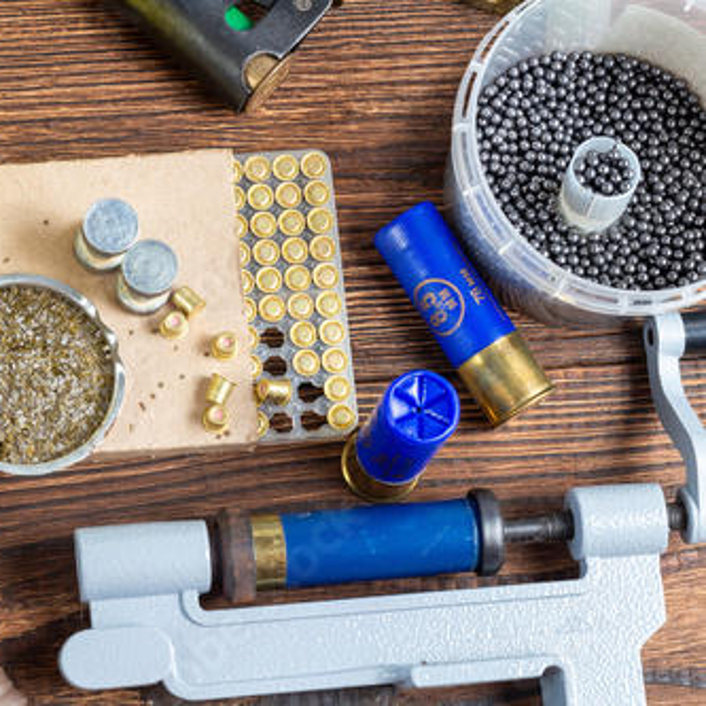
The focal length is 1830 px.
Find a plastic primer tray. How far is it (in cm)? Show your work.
Position in the image: (295, 293)
Edges: (278, 153), (312, 437)
Size in the image = sqrt((312 - 278)^2 + (437 - 153)^2) = 286 px
Physical size: about 7.3 cm
Distance = focal length * physical size / size in the image = 1830 * 7.3 / 286 = 46.7 cm
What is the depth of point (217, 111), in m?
0.47
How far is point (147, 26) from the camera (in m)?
0.47
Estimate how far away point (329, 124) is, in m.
0.48
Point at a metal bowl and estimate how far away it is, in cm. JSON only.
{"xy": [68, 297], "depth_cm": 44.8}
